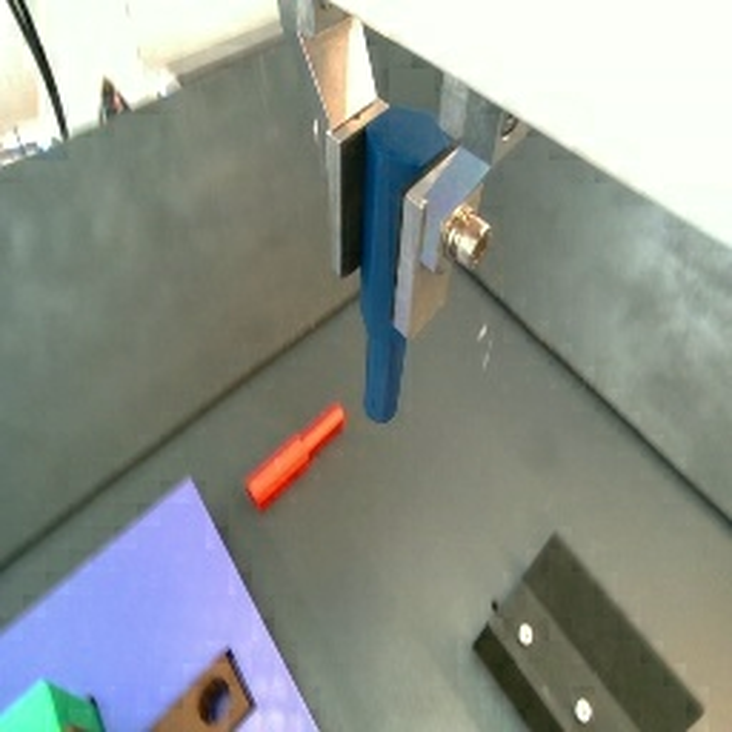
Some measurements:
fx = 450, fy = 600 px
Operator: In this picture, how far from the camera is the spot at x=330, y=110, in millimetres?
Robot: 122
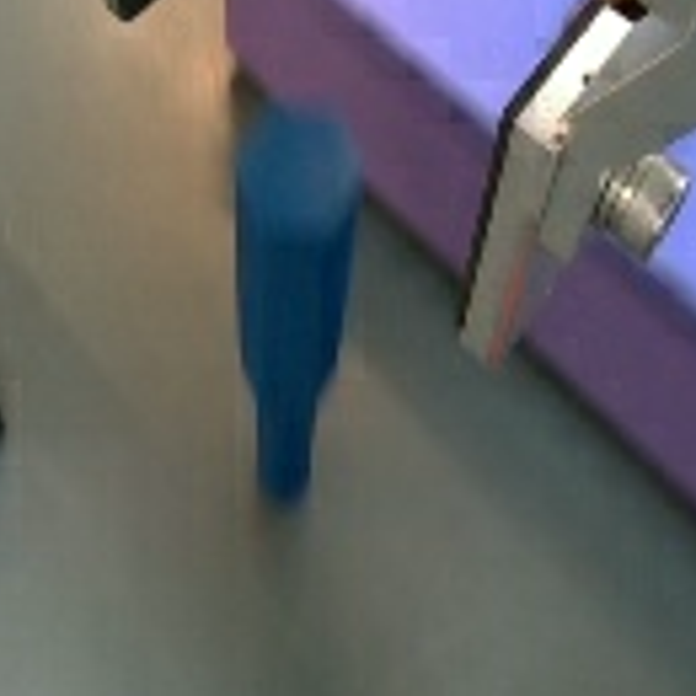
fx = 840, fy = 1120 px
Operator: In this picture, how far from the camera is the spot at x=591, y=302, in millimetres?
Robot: 222
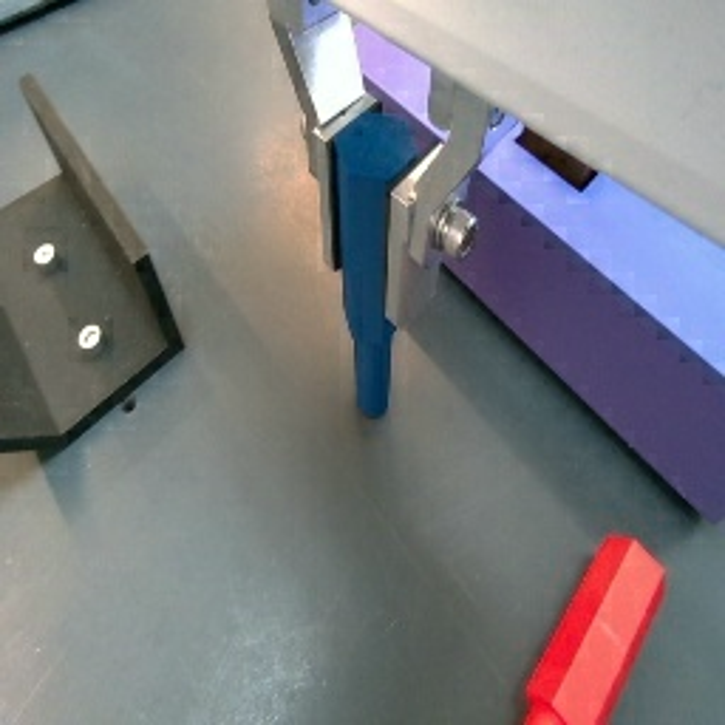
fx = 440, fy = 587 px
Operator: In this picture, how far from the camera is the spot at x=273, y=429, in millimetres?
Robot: 192
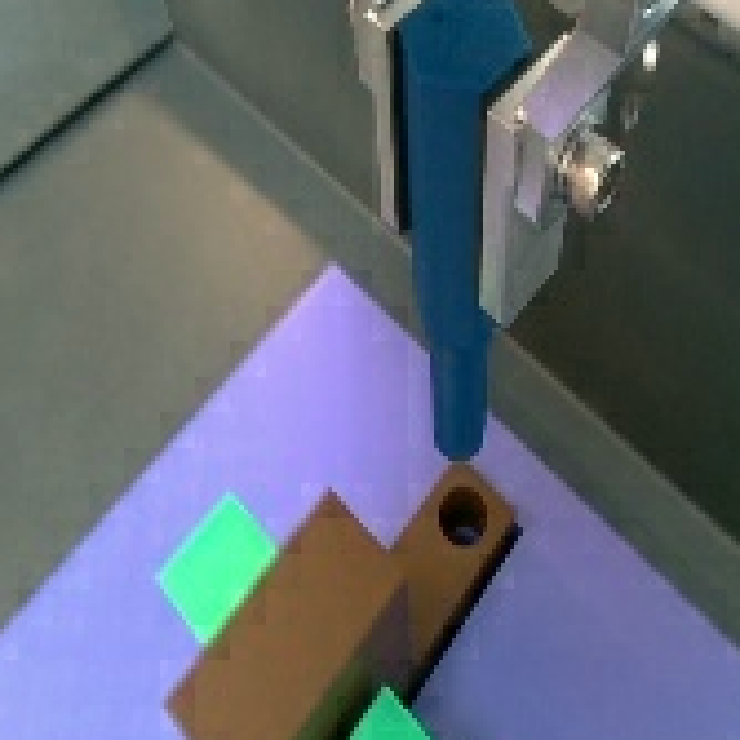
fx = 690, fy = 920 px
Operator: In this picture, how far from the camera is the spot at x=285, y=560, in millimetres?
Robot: 191
